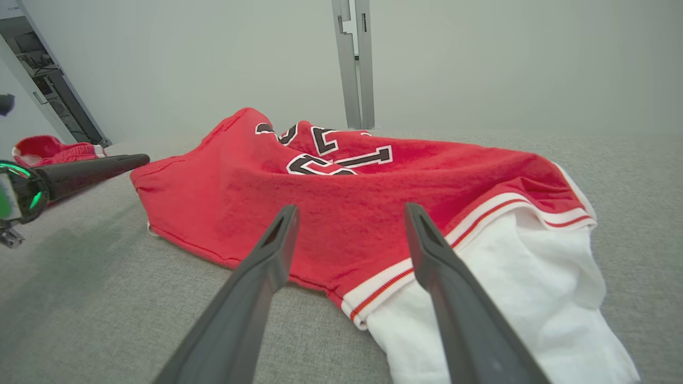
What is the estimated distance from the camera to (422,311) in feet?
0.432

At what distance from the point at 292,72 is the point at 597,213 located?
2.167 ft

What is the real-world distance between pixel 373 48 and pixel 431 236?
617mm

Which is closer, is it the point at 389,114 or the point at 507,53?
the point at 507,53

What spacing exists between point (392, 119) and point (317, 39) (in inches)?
10.52

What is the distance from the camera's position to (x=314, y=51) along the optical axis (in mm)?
632

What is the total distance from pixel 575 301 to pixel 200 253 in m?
0.249

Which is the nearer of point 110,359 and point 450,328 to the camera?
point 450,328

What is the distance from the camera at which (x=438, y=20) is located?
534 millimetres

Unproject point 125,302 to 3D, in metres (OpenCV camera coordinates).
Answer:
(-0.164, 0.085, 0.195)

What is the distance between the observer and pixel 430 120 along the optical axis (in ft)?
2.176

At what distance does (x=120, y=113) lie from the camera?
2.952 feet

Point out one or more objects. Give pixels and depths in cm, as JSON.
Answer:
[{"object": "metal post", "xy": [349, 59], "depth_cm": 62.6}, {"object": "garment", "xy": [347, 198], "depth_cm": 17.0}]

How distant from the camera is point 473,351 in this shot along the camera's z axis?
0.184ft

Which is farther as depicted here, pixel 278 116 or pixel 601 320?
pixel 278 116

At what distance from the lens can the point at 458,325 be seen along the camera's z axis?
62 millimetres

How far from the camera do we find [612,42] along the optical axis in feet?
1.575

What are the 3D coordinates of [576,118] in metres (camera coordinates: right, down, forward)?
(0.533, -0.164, 0.574)
